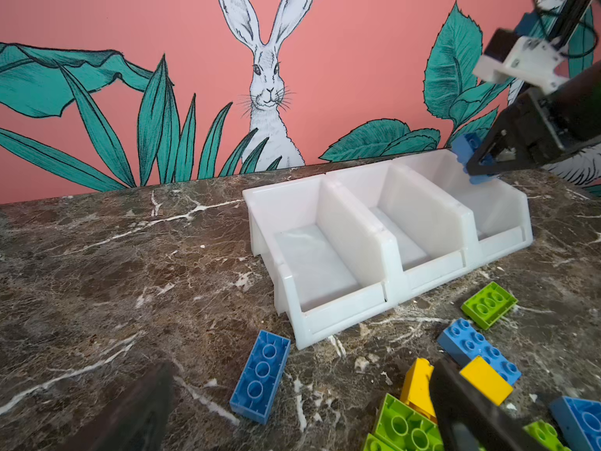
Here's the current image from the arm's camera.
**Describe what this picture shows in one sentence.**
A robot arm holds a blue toy brick over a white three-compartment tray on a dark marble-patterned surface, with more colourful bricks scattered in front and a pink wall decorated with a white rabbit and green leaves behind.

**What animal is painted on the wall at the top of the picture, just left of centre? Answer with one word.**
Rabbit

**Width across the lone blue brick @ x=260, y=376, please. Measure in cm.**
approximately 3.4 centimeters

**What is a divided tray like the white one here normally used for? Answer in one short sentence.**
It is used for sorting and storing small items in separate compartments.

